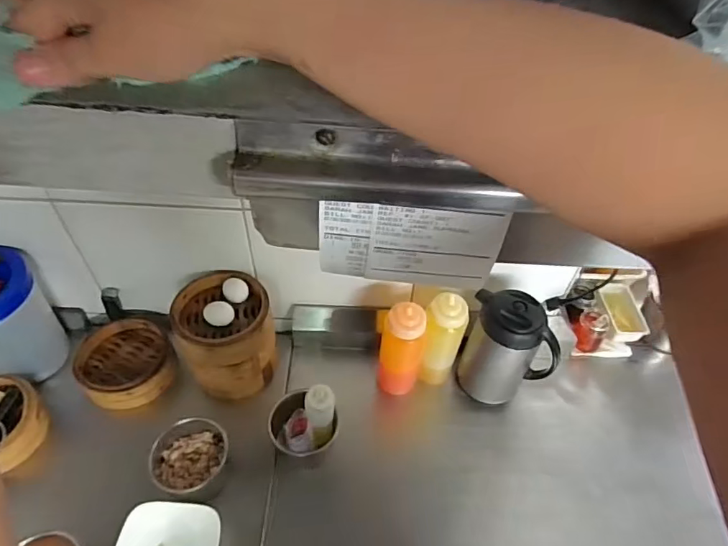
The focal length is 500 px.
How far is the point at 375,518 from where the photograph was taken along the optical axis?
1.034 metres

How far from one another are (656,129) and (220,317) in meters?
0.800

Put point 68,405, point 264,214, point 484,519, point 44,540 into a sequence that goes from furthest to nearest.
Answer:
1. point 68,405
2. point 484,519
3. point 44,540
4. point 264,214

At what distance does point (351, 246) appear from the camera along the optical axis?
307 millimetres

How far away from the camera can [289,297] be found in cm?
103.1

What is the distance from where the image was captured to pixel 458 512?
0.958 meters

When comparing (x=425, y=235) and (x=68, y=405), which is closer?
(x=425, y=235)

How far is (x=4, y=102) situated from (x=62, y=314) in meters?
0.951

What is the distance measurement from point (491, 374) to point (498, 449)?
6.86 inches

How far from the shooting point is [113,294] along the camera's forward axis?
101.9cm

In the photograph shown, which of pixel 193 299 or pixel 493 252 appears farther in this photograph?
pixel 193 299

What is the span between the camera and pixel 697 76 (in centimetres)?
17.8

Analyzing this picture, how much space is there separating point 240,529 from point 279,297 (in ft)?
1.378

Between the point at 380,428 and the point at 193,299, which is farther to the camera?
the point at 380,428

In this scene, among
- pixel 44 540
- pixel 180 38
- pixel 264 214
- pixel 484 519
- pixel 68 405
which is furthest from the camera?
pixel 68 405

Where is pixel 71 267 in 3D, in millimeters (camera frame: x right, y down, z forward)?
(-546, -10, 967)

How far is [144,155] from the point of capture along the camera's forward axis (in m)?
0.265

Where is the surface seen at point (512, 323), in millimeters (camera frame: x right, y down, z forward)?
(251, 85, 822)

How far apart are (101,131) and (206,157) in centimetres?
5.0

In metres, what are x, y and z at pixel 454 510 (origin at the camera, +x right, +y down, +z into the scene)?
(0.179, 0.465, 0.965)

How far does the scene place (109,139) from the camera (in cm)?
25.7

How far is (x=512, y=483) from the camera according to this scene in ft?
3.032

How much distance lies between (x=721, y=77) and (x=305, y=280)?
2.907ft
